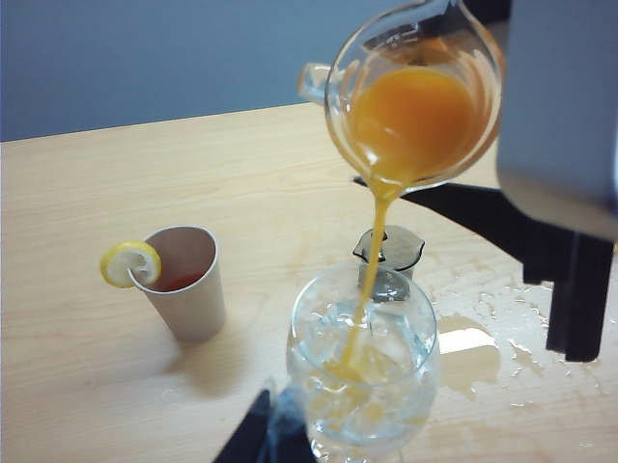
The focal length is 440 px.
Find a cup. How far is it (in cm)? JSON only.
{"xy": [185, 294], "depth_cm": 35.1}
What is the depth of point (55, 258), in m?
0.50
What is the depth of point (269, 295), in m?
0.46
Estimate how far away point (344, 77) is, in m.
0.16
